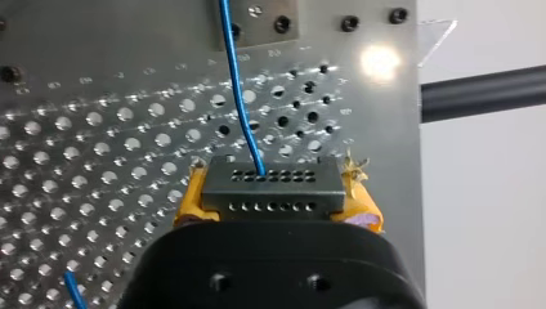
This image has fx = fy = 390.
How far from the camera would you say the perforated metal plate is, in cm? 27.2 centimetres, roughly.
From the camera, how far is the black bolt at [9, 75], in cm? I'd say 25.8 centimetres.
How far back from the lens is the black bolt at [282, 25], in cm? Roughly 26.0 centimetres.
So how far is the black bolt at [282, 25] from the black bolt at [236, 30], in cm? Roughly 3.1 centimetres.
